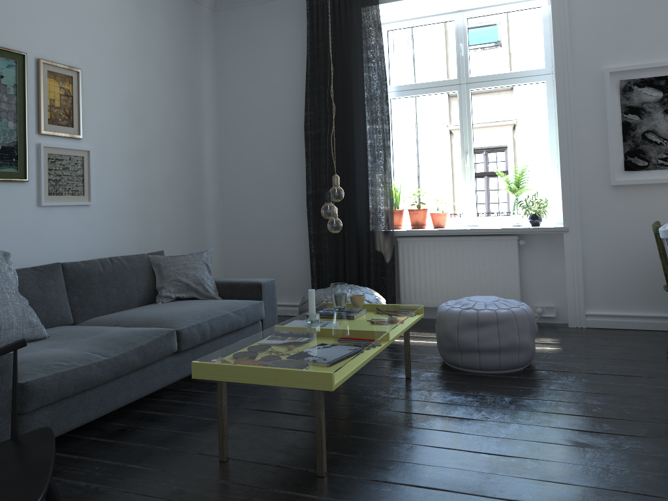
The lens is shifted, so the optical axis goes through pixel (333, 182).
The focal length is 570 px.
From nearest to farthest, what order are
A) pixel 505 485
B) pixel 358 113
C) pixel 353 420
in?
pixel 505 485
pixel 353 420
pixel 358 113

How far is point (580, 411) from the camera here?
8.74 feet

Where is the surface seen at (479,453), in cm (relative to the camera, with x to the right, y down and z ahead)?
(58, 107, 227)

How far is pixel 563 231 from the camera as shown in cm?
444

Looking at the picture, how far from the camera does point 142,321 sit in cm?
328

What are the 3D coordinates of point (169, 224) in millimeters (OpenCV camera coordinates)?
(-1402, 365, 4908)

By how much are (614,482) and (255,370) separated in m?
1.32

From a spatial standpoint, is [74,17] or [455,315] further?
[74,17]

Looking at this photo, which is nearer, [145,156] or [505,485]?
[505,485]

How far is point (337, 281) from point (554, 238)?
5.99ft

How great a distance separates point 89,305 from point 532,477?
263cm

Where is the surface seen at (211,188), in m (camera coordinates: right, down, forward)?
(-1.17, 0.06, 5.52)

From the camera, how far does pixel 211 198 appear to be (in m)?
5.51

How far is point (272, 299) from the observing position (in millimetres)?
4122

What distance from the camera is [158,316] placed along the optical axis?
334 cm

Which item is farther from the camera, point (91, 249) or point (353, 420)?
point (91, 249)

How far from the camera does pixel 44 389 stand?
7.48ft

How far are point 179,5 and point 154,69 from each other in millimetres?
745

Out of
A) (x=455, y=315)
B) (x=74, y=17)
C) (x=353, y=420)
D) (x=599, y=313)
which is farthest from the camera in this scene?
(x=599, y=313)

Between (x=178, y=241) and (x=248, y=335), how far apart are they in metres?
1.52

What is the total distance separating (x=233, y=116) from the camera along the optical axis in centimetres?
562

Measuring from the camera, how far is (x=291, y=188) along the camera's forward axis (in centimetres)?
536

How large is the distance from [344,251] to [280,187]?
0.91 m
